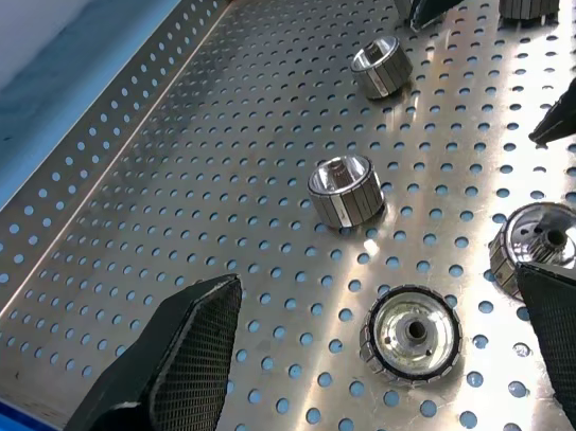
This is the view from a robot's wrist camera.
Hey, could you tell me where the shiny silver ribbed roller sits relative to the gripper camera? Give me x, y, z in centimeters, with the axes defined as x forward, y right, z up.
(21.8, 0.3, 2.0)
